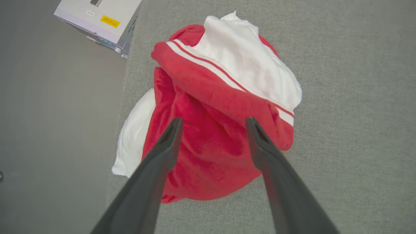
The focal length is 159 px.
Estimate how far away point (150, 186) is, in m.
0.062
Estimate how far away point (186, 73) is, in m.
0.140
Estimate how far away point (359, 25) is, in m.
0.194
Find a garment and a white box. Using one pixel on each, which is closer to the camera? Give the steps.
Garment: at (208, 143), depth ≈ 13.1 cm
White box: at (97, 16), depth ≈ 45.0 cm
Comparison: 13.1 < 45.0
Closer to the camera: garment
